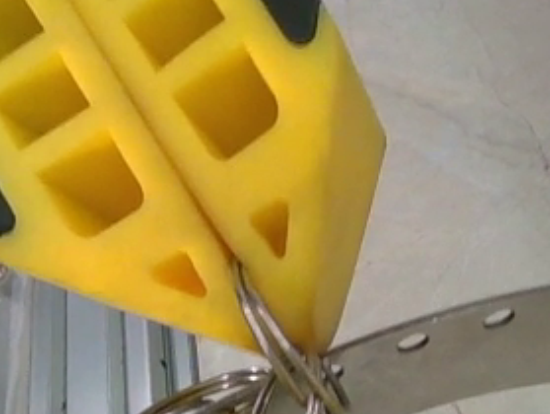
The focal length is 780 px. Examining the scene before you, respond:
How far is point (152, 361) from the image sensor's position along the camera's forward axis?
1.039ft

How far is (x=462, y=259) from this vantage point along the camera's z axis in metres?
0.286

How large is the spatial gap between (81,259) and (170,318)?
1.2 cm

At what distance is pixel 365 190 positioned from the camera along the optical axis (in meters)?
0.100

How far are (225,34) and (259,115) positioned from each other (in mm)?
12

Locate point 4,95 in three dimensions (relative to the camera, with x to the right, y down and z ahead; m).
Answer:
(-0.032, -0.013, 0.091)

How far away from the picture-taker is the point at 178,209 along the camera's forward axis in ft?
0.291

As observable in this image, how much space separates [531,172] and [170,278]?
230mm

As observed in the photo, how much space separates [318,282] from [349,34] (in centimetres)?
29.0

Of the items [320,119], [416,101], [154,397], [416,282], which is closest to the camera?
[320,119]

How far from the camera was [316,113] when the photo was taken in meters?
0.087

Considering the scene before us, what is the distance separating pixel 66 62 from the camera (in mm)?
90

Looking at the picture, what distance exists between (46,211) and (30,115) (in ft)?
0.042

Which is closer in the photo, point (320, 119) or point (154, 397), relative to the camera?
point (320, 119)

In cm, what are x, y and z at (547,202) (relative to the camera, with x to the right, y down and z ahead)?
(9.9, -0.2, 28.4)

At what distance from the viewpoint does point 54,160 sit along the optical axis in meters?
0.090

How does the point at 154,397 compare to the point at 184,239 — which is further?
the point at 154,397

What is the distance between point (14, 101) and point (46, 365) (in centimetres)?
26.6

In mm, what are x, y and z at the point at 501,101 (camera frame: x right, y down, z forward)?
(91, -43, 313)

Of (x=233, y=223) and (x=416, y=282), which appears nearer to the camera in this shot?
(x=233, y=223)

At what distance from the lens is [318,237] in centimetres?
8.9

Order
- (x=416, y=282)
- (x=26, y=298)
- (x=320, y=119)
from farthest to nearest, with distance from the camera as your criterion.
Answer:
(x=26, y=298)
(x=416, y=282)
(x=320, y=119)

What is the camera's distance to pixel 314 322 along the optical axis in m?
0.091
